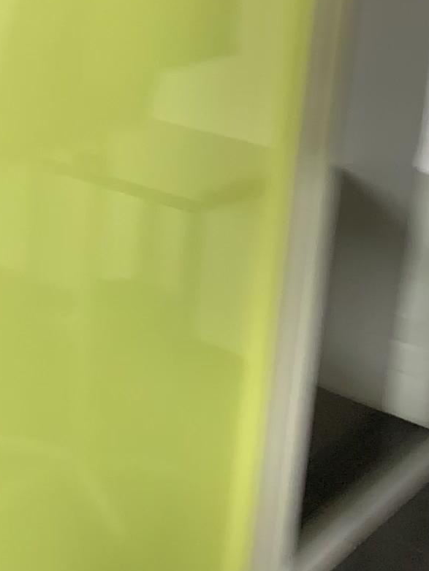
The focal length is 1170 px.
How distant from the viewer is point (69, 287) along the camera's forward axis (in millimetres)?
1841

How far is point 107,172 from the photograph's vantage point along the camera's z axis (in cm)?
182

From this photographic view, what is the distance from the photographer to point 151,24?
182 centimetres

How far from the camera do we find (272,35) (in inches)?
80.2

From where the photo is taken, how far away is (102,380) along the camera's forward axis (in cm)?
198

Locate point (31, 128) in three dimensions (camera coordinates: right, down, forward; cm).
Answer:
(-25, -22, 159)

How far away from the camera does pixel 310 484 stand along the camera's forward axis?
314 cm

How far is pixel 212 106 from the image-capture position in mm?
1946

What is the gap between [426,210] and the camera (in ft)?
11.0

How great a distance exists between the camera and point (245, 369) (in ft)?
7.47
